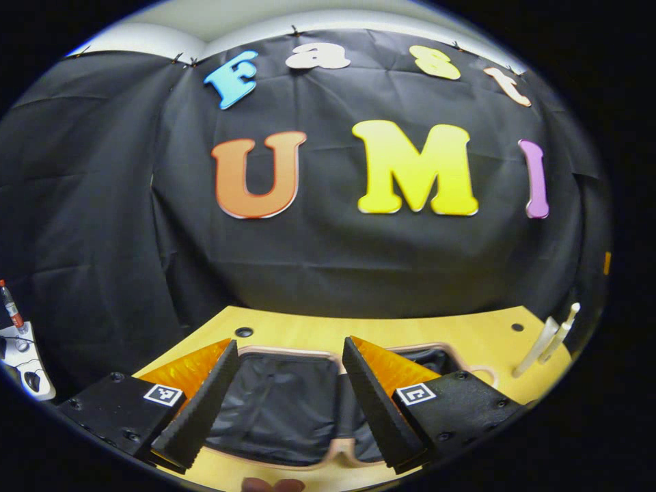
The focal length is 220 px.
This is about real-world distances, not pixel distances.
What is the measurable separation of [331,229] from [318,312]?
0.276 m

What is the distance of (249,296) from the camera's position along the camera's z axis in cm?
63.0

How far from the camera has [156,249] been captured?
62.4 cm

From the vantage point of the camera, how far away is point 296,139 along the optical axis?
1.718ft

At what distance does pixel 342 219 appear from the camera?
543 mm

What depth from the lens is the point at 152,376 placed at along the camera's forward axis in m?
0.061

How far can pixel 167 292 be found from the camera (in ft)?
2.182

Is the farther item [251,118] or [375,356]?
[251,118]

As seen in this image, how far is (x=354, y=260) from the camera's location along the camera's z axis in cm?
55.8

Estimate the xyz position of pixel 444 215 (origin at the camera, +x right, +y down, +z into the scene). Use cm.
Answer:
(30.4, -8.9, 50.7)

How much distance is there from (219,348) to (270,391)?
0.787 ft

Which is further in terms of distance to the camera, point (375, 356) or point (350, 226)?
point (350, 226)

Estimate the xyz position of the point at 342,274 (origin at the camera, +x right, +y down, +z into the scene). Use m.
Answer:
(0.040, 0.084, 0.570)

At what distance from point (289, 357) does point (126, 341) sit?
0.772 metres

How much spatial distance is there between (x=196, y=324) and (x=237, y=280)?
0.340 metres

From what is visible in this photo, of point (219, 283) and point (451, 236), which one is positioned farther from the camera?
point (219, 283)

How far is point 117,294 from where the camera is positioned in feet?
1.643
